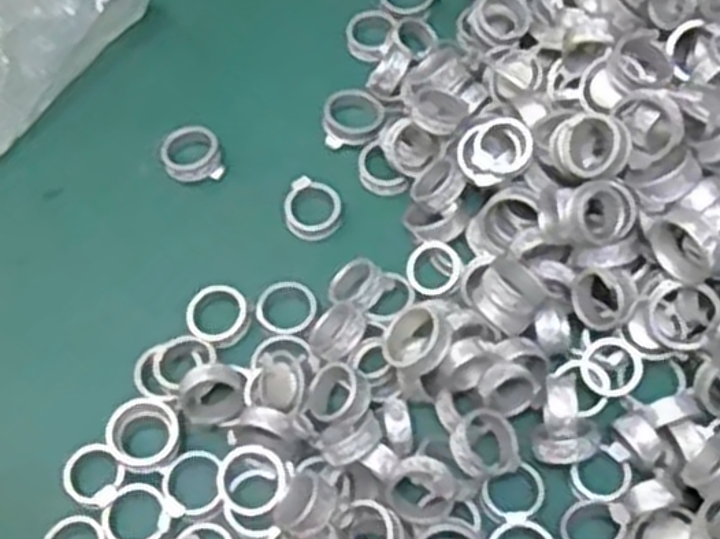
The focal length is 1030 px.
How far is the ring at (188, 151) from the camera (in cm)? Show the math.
Endpoints: (158, 155), (222, 155)
Actual size ≈ 2.9 cm
Size in pixels = 222 - 158 = 64 px
Distance from the camera = focal length × actual size / size in pixels = 1030 × 2.9 / 64 = 46.7 cm
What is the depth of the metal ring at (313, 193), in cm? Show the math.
Endpoints: (308, 176), (308, 242)
Actual size ≈ 2.9 cm
Size in pixels = 242 - 176 = 66 px
Distance from the camera = focal length × actual size / size in pixels = 1030 × 2.9 / 66 = 45.3 cm
